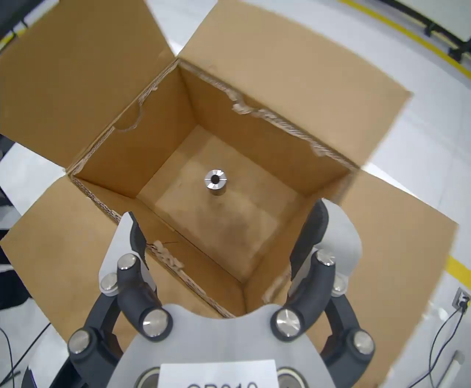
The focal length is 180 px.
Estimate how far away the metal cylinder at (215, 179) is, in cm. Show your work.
Real size ≈ 4.8 cm
Edges: (215, 169), (215, 194)
Size in the image = 194 − 169 = 25 px
Distance from the camera = focal length × real size ÷ size in the image = 180 × 4.8 ÷ 25 = 34.6 cm
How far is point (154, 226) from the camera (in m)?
0.290
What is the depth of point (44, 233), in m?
0.203
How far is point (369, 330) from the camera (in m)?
0.162
